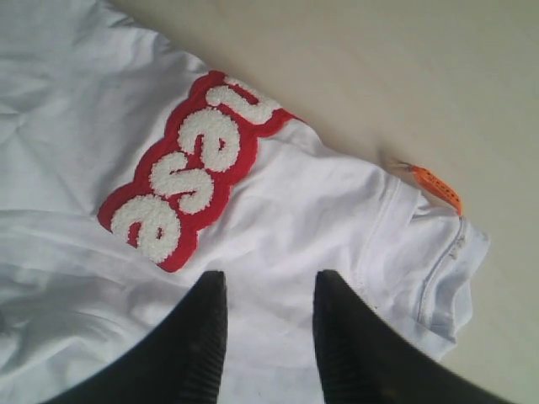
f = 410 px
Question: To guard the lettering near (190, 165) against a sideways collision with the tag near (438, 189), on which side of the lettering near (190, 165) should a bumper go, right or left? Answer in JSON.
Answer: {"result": "right"}

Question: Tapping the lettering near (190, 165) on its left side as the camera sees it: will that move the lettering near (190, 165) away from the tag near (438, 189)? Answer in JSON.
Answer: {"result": "no"}

